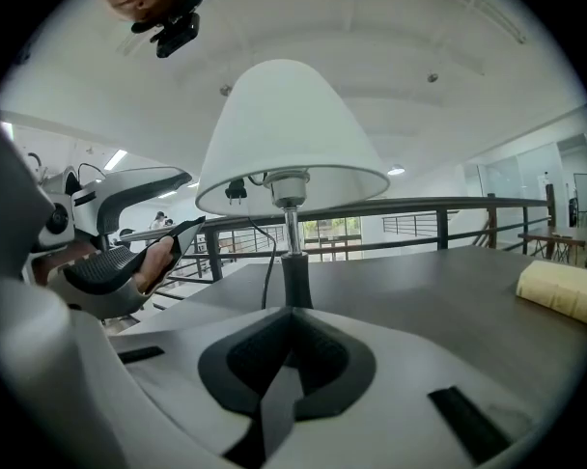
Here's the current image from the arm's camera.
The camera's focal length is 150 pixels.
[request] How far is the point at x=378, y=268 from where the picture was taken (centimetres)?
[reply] 47 cm
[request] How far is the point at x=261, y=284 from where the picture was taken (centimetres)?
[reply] 44 cm
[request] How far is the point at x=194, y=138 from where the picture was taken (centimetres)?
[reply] 222 cm
